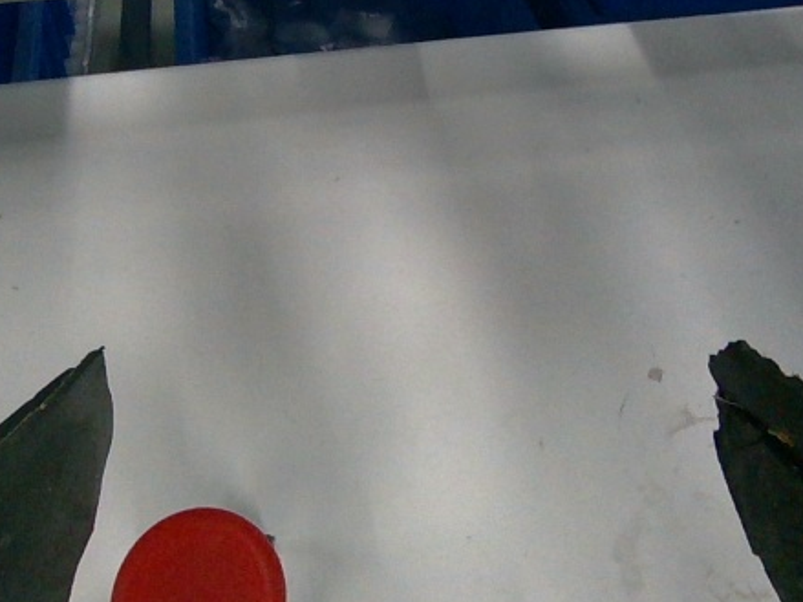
From fingertips to the red button at 202,579, what's the distance? Tell me briefly.
Answer:
Approximately 0.085 m.
